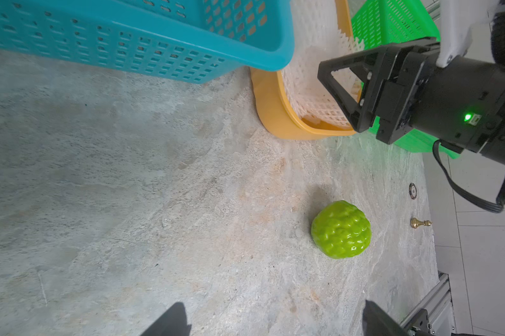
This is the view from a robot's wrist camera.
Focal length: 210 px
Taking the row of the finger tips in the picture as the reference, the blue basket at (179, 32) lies above it.
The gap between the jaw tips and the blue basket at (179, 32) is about 5.7 inches.
